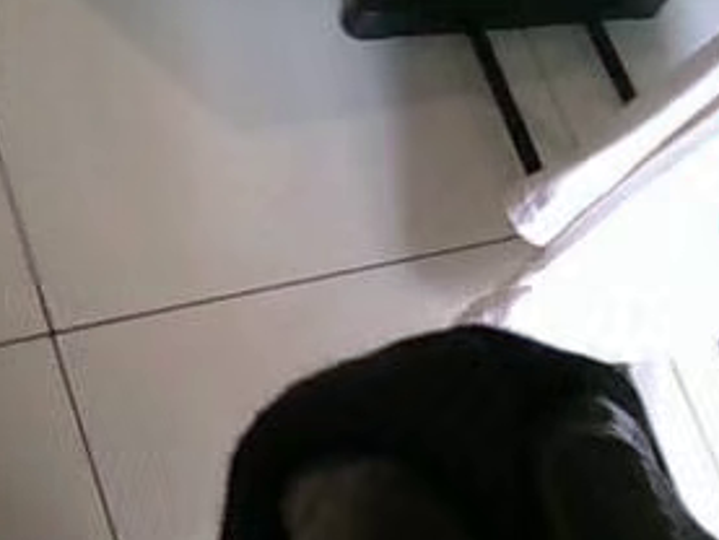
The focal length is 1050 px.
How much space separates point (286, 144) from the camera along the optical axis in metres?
0.852

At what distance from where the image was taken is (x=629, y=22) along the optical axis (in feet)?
3.482

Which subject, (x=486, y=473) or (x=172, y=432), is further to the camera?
(x=172, y=432)

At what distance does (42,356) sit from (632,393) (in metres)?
0.671

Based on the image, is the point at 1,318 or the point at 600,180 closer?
the point at 600,180

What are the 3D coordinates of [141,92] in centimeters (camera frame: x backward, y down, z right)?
(-82.8, -13.5, -17.0)

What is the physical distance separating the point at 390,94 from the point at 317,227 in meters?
0.149

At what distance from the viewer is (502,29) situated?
988 mm

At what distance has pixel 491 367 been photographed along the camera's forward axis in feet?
0.302

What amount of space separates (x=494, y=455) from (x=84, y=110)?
76.8 centimetres

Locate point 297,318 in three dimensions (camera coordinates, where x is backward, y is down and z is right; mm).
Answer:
(-792, 38, -48)

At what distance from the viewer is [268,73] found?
87.3 centimetres

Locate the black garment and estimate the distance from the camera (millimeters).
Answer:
(473, 406), 87 millimeters

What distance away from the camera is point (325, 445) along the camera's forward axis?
8.5 cm

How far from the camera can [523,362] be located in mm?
93

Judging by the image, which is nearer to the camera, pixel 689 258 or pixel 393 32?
pixel 689 258

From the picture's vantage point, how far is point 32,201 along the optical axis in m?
0.761

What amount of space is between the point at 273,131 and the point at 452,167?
0.511 ft
